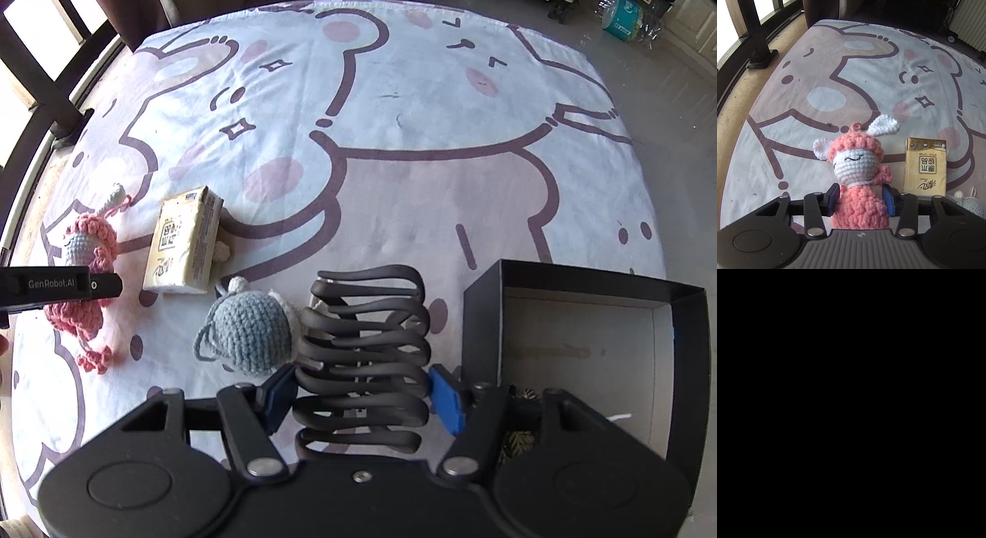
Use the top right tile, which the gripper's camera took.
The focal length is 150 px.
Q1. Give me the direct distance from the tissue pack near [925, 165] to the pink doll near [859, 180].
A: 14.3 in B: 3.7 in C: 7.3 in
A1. B

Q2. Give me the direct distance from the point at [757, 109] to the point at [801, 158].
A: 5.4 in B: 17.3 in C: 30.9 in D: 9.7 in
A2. A

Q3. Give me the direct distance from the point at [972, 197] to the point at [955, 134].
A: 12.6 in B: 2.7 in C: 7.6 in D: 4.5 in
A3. D

